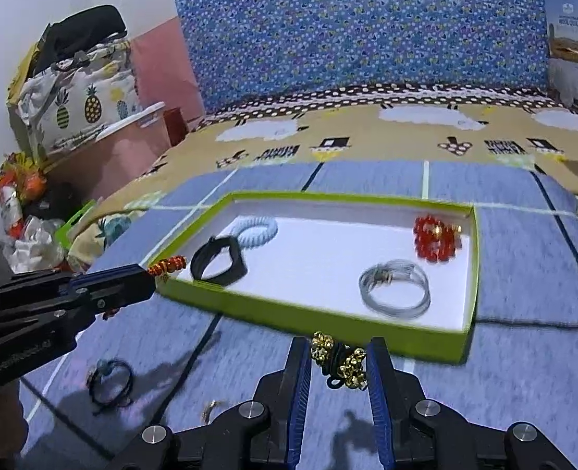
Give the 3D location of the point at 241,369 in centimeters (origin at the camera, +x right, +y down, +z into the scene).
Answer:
(-3.5, 9.2, 21.0)

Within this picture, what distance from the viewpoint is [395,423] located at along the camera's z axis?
0.063m

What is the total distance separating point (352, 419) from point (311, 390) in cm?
3.3

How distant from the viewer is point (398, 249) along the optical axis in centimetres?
27.8

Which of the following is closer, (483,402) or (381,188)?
(483,402)

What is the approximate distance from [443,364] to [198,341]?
183mm

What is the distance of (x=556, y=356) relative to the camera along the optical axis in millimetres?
145

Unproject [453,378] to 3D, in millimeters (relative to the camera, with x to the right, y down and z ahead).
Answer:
(99, 87, 163)

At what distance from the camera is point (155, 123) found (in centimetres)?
118.6

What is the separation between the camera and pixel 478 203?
31.0 centimetres

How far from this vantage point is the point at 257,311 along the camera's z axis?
22.9cm

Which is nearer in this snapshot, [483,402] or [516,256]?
[483,402]

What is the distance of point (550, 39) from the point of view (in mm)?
812

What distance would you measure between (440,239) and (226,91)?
1.493m

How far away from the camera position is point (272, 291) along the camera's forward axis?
0.270 m

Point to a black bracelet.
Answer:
(110, 382)

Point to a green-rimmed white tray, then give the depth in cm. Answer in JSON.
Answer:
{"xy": [337, 322], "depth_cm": 19.5}

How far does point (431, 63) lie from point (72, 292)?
145.7 centimetres

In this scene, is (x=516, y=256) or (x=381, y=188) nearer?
(x=516, y=256)
